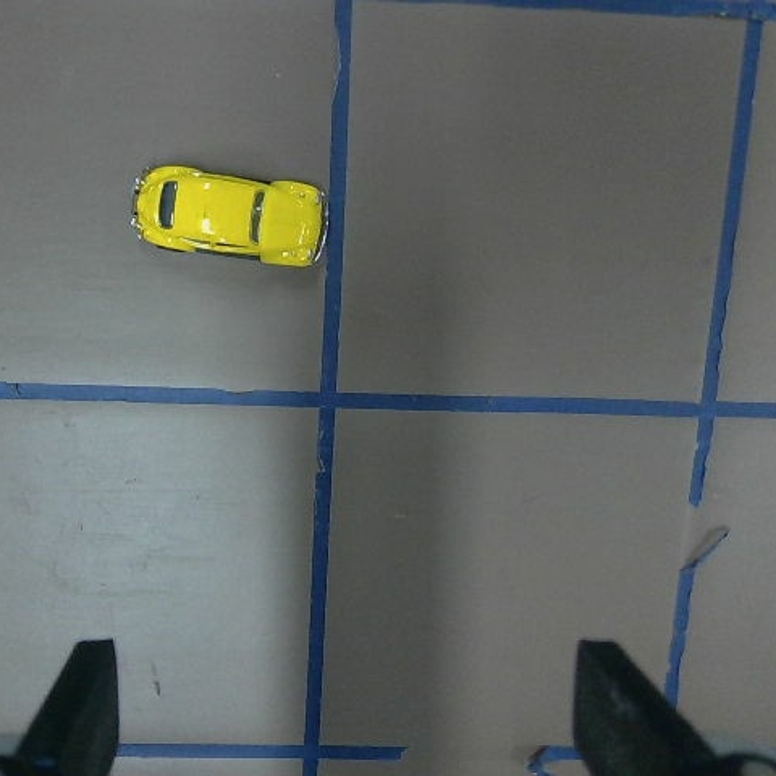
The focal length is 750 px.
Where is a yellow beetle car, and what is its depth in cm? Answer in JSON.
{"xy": [186, 209], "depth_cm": 41.8}
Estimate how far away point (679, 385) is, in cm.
47.3
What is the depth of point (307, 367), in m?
0.464
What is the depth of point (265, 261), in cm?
43.6
